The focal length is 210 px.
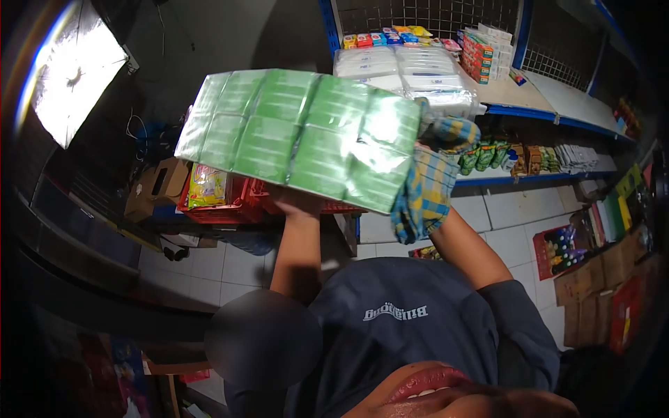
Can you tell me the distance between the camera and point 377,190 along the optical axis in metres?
0.254

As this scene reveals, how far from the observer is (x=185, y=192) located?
694 millimetres

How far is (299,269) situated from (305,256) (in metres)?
0.028

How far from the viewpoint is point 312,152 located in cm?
24.8

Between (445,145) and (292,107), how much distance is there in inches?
8.15

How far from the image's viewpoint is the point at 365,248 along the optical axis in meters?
1.337

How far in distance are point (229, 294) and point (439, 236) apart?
5.050 ft

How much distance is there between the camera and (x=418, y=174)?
0.881 feet

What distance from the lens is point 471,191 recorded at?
120.4 centimetres

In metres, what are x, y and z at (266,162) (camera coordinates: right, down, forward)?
(-0.089, -0.044, 0.245)

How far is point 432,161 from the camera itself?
0.884 ft

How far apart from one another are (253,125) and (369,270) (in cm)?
26.8

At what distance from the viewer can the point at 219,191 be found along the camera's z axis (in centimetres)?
64.1

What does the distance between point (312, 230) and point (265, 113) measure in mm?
200

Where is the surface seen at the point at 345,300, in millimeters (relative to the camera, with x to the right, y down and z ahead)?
(7, 140, 275)

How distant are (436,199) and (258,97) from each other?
0.908 ft

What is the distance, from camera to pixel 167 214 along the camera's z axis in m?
0.933

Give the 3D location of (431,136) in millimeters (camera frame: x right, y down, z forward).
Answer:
(125, -88, 266)
